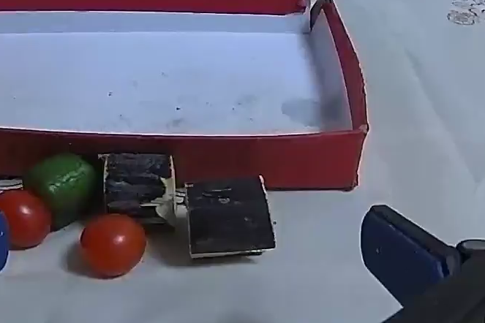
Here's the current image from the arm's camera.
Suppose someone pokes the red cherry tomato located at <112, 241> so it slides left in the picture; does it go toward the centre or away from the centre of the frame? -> Away from the centre
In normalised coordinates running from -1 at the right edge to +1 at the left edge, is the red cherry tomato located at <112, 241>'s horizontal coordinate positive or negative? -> Positive
